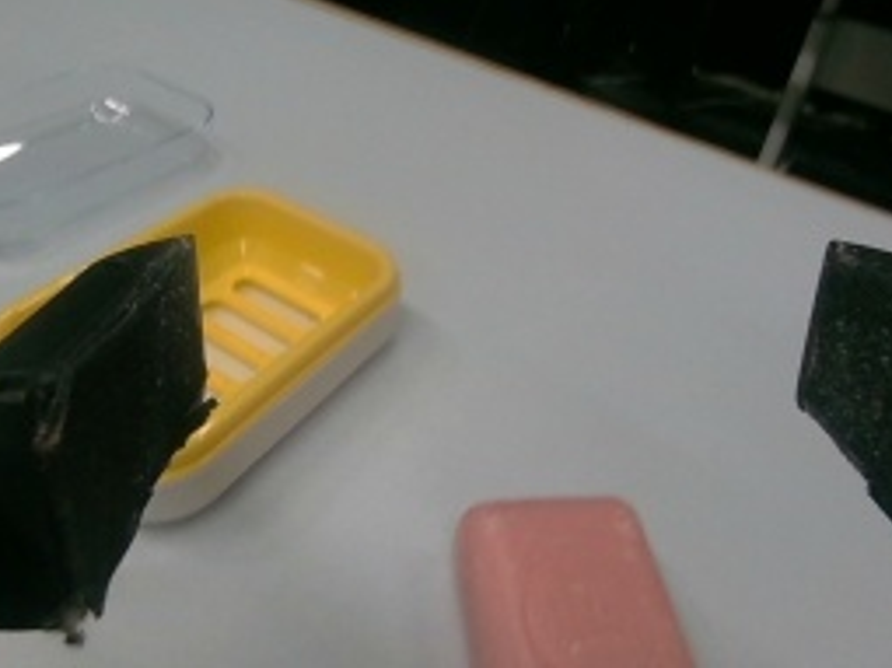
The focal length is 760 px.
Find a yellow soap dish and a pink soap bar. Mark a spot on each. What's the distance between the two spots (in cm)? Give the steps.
Yellow soap dish: at (299, 281), depth ≈ 31.2 cm
Pink soap bar: at (568, 606), depth ≈ 19.3 cm
Offset across the image ≈ 11.8 cm
Depth offset = 31.2 - 19.3 = 11.9 cm
Straight-line distance = √(offset across the image² + depth offset²) = √(11.8² + 11.9²) = 16.8 cm
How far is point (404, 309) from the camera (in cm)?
32.4
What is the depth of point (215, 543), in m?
0.23
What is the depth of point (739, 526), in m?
0.25
